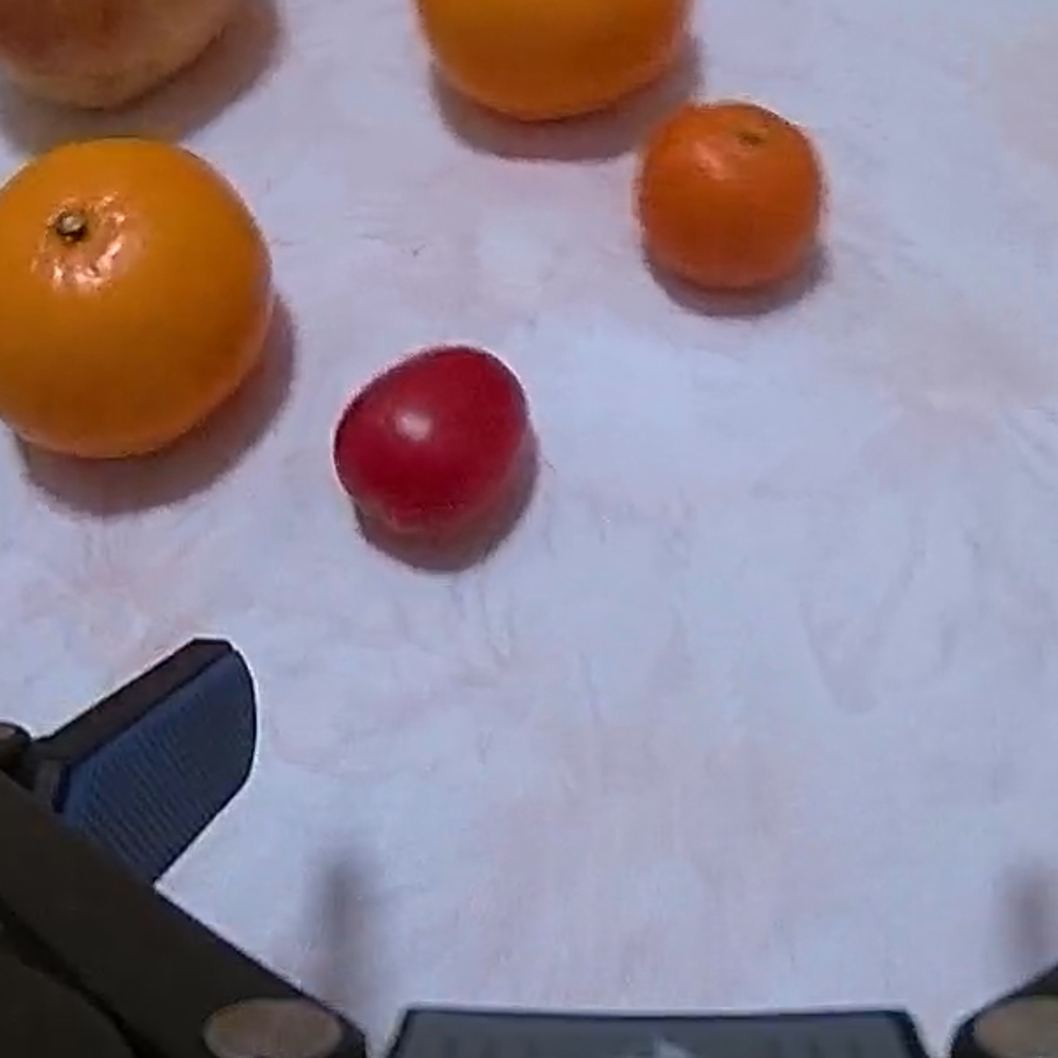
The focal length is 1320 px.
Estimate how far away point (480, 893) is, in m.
0.190
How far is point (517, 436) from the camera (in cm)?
22.1
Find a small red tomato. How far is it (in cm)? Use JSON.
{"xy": [427, 442], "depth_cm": 21.2}
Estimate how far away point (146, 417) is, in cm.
21.2
